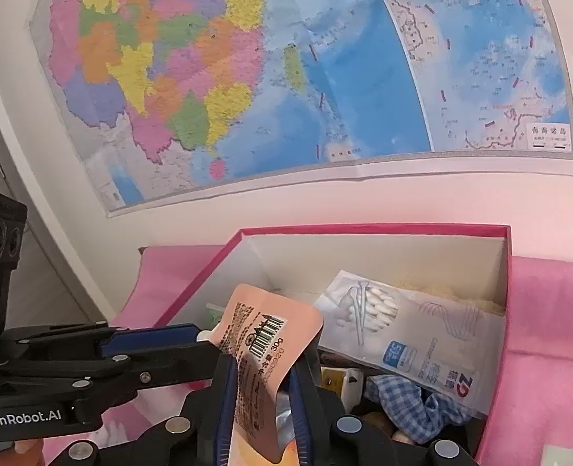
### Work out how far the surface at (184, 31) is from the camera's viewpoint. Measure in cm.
approx. 31.4 cm

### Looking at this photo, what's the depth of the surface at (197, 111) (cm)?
approx. 37.8 cm

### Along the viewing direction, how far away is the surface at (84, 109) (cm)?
approx. 54.4 cm

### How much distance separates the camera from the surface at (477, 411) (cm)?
approx. 14.3 cm

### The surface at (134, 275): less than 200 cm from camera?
yes

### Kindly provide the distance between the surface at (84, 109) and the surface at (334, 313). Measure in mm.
approx. 641 mm

